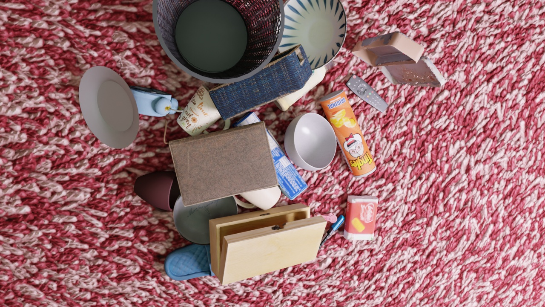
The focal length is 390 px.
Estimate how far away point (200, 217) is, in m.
0.88
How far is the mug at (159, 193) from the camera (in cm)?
87.9
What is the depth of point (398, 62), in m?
0.84
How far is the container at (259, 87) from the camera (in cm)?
81.5
